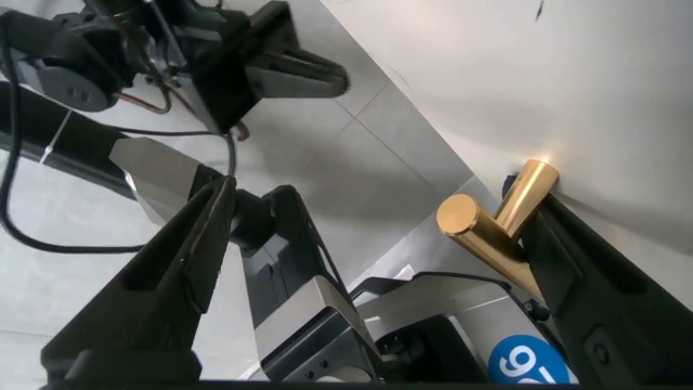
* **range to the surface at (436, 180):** 0.82 metres
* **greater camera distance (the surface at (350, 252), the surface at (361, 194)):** The surface at (350, 252)
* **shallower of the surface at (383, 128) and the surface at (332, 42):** The surface at (332, 42)
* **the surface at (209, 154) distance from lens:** 0.63 metres
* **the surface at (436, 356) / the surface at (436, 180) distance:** 0.40 metres
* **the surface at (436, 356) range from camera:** 0.54 metres
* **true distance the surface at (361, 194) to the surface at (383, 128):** 0.17 metres
